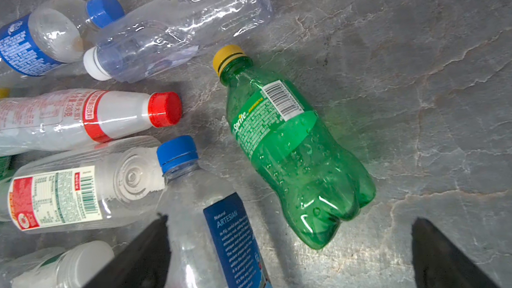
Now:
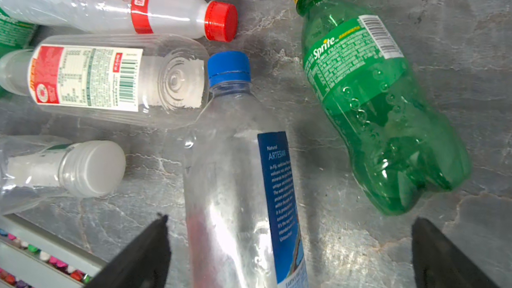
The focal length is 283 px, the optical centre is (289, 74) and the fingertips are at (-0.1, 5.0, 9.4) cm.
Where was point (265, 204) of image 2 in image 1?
[221, 268]
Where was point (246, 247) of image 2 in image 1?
out of view
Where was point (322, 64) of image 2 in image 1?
[241, 136]
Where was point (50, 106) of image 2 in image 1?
[33, 229]
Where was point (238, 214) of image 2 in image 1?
[199, 284]
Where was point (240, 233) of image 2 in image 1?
out of view
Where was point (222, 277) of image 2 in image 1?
out of view
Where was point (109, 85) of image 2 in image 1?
[75, 202]
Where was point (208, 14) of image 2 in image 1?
[151, 107]
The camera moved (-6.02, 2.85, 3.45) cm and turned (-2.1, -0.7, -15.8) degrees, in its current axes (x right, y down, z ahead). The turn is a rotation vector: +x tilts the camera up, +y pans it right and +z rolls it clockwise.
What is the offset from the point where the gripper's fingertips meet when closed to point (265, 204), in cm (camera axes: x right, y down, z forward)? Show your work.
Match in image 1: (221, 268)
Lens distortion: small
With the camera's turn undone = (221, 268) rotated by (2.1, 0.7, 15.8) degrees = (179, 228)
Parallax in x = 179 - 265 = -86 px
Pixels from centre = 179 - 289 = -110 px
Depth = (focal length × move right - pixels from centre × move ahead) / parallax = (283 × (-6.02) - (-110) × 3.45) / (-86) = (-1703.66 - (-379.5)) / (-86) = -1324.16 / (-86) = 15.4 cm
Right of the camera ≈ -1.3 cm
Down from the camera ≈ 6.6 cm
Offset = (right, down, depth) - fingertips = (-1.3, 6.6, 15.4) - (-0.1, 5.0, 9.4) = (-1.2, 1.6, 6.0) cm
Between the fingers? no
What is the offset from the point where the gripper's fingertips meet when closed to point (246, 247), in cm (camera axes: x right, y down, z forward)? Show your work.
Match in image 1: out of view, so can't triangulate
Estimated depth ≈ 15.4 cm
Right of the camera ≈ -2.4 cm
Down from the camera ≈ 8.9 cm
Offset = (right, down, depth) - fingertips = (-2.4, 8.9, 15.4) - (-0.1, 5.0, 9.4) = (-2.3, 3.9, 6.0) cm
Between the fingers? no
